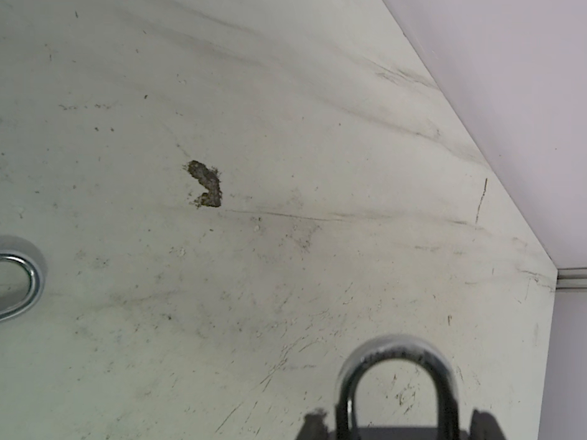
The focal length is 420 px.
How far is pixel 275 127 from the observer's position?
33.8 cm

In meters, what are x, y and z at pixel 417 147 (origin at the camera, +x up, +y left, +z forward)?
(0.075, -0.136, 0.443)

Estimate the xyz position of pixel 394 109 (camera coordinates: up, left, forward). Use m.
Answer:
(0.109, -0.107, 0.427)

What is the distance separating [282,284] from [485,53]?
1.111 ft

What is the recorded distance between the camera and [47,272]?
251 millimetres

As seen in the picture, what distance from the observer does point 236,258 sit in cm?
31.0

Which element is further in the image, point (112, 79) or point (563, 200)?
point (563, 200)

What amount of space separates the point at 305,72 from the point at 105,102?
154 mm

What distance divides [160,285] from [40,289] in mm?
57

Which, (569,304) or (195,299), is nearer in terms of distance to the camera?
(195,299)

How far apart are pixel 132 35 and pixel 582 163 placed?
0.52 metres

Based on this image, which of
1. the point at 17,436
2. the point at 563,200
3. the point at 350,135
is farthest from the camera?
the point at 563,200

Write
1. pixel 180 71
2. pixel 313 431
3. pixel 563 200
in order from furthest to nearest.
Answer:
pixel 563 200
pixel 180 71
pixel 313 431

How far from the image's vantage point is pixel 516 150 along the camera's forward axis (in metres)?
0.53

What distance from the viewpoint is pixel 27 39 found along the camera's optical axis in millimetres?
254

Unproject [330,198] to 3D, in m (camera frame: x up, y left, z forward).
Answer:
(0.017, -0.033, 0.364)

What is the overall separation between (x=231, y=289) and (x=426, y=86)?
1.037 feet

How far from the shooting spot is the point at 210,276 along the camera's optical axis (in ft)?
0.98

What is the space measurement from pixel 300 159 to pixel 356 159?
0.214 ft

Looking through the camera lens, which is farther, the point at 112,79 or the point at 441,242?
the point at 441,242

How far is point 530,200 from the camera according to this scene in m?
0.59

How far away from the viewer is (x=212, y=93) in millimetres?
310

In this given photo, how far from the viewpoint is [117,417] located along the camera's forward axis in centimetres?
26.2
